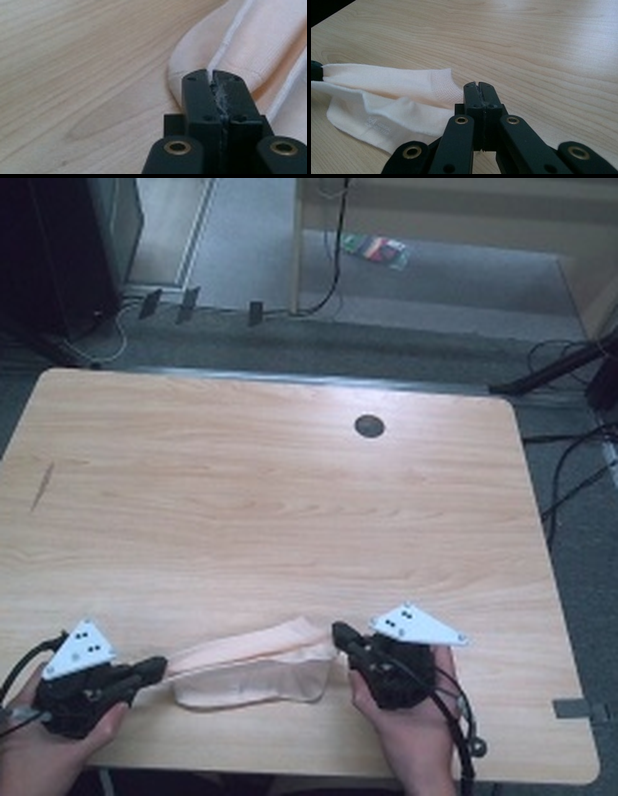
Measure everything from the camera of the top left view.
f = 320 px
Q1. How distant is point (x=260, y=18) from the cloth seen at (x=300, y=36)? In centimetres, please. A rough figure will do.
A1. about 2 cm

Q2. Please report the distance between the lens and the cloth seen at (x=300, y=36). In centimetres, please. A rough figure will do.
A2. about 15 cm

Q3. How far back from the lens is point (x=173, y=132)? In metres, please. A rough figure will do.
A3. about 0.09 m

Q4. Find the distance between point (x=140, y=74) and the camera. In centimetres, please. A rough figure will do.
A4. about 15 cm

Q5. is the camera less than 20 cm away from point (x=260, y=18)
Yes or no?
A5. yes

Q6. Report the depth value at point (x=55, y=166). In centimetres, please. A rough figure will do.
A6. about 13 cm

